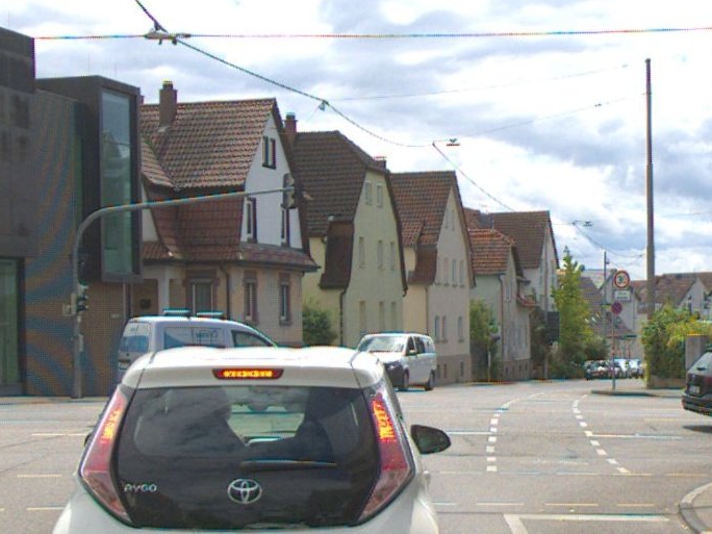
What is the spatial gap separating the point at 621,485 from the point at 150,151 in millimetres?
50275

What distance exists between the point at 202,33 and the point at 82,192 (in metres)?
21.6

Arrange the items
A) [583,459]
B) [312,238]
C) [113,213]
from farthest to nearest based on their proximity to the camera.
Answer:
1. [312,238]
2. [113,213]
3. [583,459]

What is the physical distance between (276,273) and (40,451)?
147ft

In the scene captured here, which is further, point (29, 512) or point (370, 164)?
point (370, 164)

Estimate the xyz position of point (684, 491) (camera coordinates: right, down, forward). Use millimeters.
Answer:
(3512, 2290, 17758)

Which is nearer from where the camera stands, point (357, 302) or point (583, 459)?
point (583, 459)

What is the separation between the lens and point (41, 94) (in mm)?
51498

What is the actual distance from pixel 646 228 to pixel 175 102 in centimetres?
2046

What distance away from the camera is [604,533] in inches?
539

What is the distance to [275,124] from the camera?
68.5m

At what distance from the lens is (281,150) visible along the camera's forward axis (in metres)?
69.2

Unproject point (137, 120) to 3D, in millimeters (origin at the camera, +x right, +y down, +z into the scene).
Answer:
(-7260, -4658, 56760)

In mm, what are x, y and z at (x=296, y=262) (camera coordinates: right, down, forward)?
(-2432, -160, 69309)

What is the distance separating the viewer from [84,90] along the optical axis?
2139 inches

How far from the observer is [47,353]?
51.2 metres

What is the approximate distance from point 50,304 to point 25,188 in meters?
3.87

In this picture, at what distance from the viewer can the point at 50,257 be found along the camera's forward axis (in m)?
51.5

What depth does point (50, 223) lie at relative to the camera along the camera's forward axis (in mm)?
51611

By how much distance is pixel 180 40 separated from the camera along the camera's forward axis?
33089 millimetres

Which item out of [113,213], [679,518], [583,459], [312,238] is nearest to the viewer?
[679,518]

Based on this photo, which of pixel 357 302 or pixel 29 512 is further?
pixel 357 302

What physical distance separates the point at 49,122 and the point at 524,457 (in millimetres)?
31733
